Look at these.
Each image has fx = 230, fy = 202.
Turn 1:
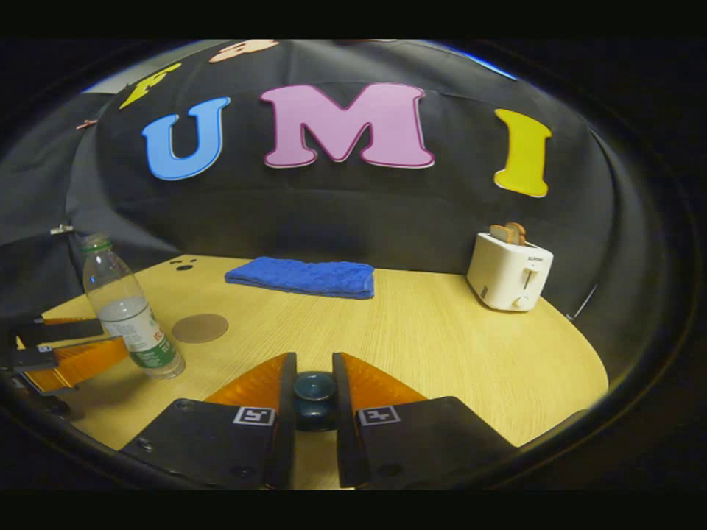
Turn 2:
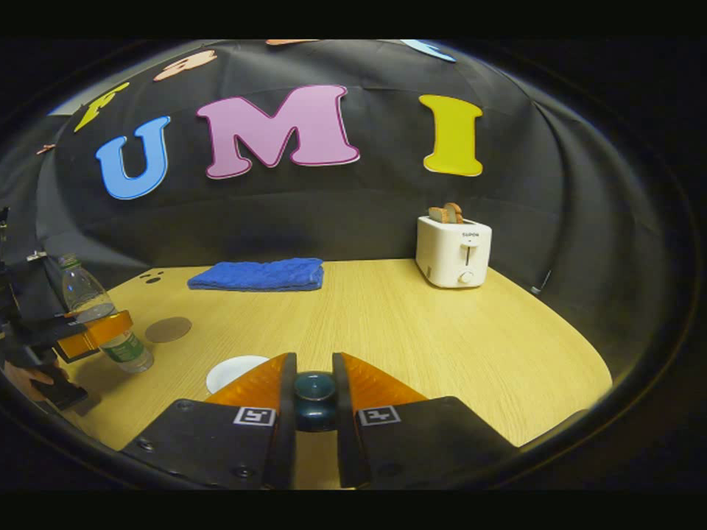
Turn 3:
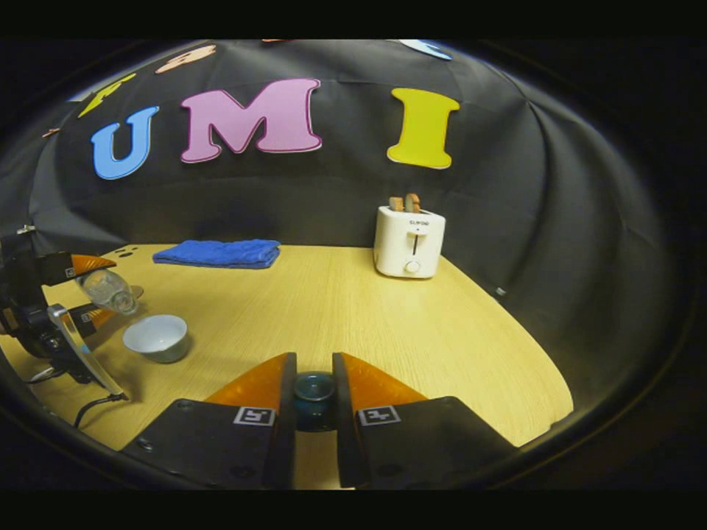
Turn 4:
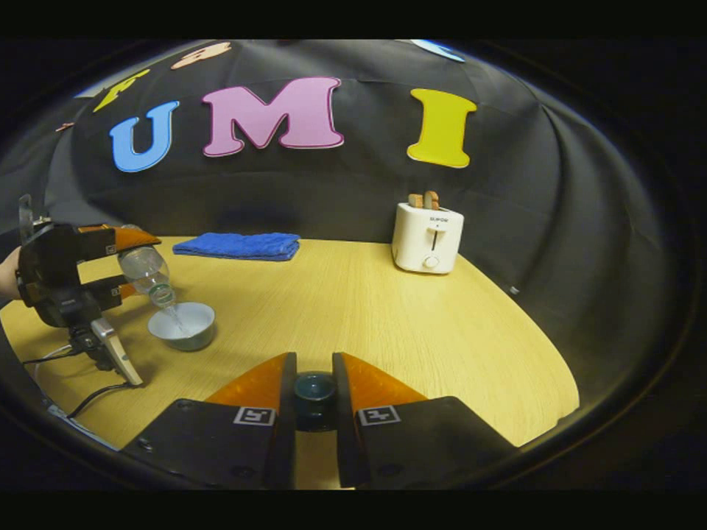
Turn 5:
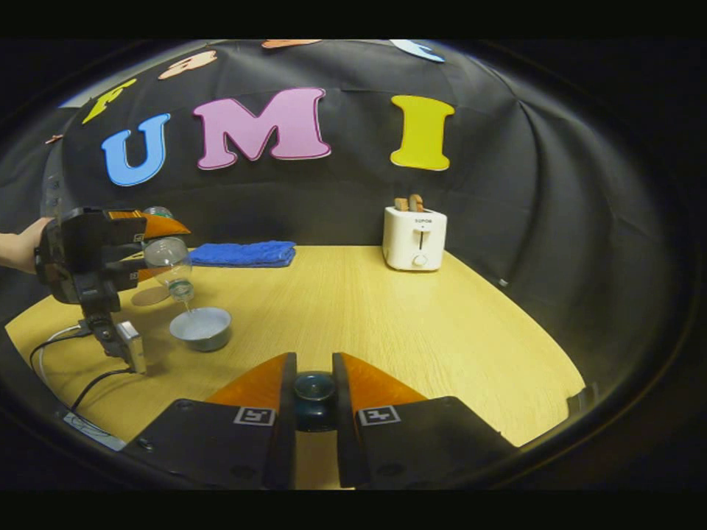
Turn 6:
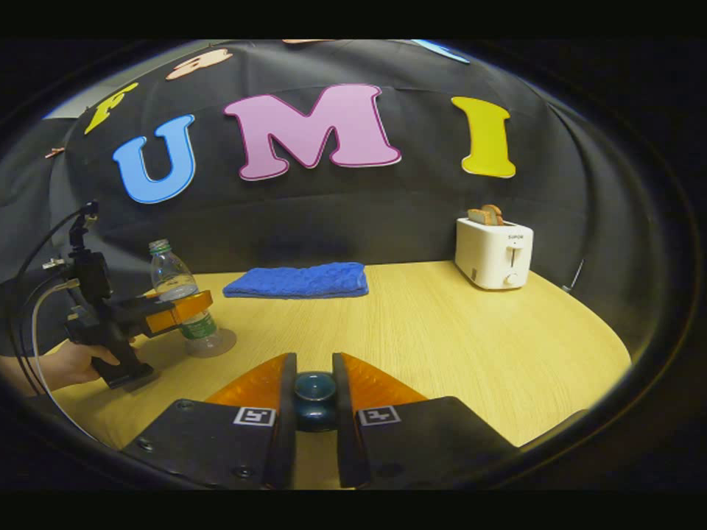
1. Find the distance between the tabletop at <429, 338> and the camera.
around 31.3 centimeters
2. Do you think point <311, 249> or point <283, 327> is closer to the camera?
point <283, 327>
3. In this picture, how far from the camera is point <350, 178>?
around 45.8 centimeters
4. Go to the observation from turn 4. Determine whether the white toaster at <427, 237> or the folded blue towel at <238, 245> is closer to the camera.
the white toaster
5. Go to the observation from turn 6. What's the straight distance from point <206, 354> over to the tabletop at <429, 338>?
around 35.6 centimeters
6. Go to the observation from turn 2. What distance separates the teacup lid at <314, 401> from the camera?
around 8.9 centimeters
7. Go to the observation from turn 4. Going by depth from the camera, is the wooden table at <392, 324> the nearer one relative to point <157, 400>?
nope
